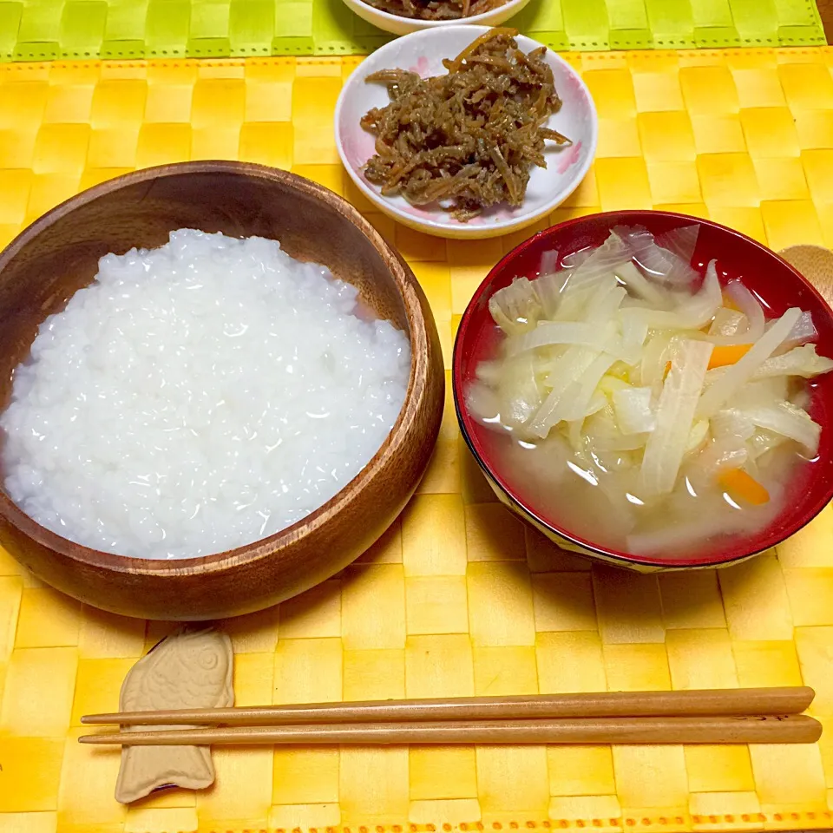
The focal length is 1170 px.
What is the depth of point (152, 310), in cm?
37.7
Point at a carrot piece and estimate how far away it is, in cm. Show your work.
Pixel: (743, 487)
Opposite edges: (719, 474), (769, 501)
Apparent span = sqrt((769 - 719)^2 + (501 - 474)^2) = 57 px
Actual span: about 1.6 cm
Distance = focal length * actual span / apparent span = 1170 * 1.6 / 57 = 32.8 cm
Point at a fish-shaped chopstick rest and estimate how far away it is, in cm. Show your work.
Pixel: (174, 689)
Opposite edges: (143, 796), (200, 630)
Apparent span = sqrt((200 - 143)^2 + (796 - 630)^2) = 176 px
Actual span: about 5.3 cm
Distance = focal length * actual span / apparent span = 1170 * 5.3 / 176 = 35.2 cm
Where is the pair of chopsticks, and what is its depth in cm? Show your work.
Pixel: (485, 718)
Opposite edges: (79, 739), (818, 724)
Apparent span = sqrt((818 - 79)^2 + (739 - 724)^2) = 739 px
Actual span: about 21.7 cm
Distance = focal length * actual span / apparent span = 1170 * 21.7 / 739 = 34.4 cm
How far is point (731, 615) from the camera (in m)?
0.369
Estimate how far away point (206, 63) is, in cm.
47.1
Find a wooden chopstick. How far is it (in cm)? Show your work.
Pixel: (501, 731)
Opposite edges: (84, 736), (818, 731)
Apparent span = sqrt((818 - 84)^2 + (736 - 731)^2) = 734 px
Actual span: about 21.5 cm
Distance = focal length * actual span / apparent span = 1170 * 21.5 / 734 = 34.3 cm
